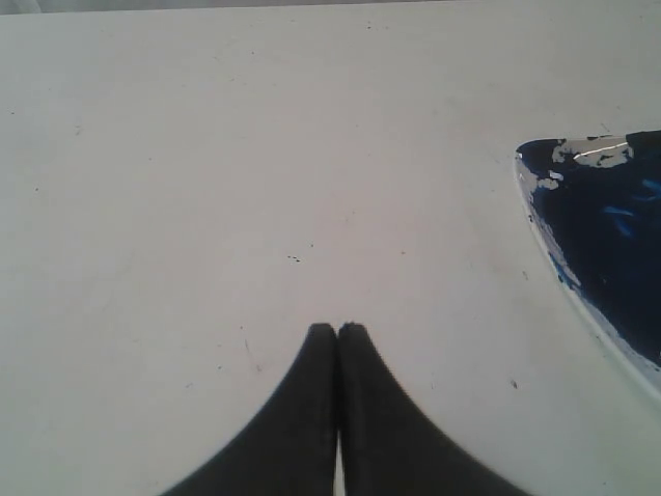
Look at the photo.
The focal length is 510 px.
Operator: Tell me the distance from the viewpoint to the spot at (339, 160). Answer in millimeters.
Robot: 398 mm
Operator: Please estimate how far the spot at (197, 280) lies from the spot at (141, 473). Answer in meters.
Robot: 0.112 m
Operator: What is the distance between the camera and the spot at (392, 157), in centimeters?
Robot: 39.9 cm
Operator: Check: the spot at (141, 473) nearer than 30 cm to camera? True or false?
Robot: True
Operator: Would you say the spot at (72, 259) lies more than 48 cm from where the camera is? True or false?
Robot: False
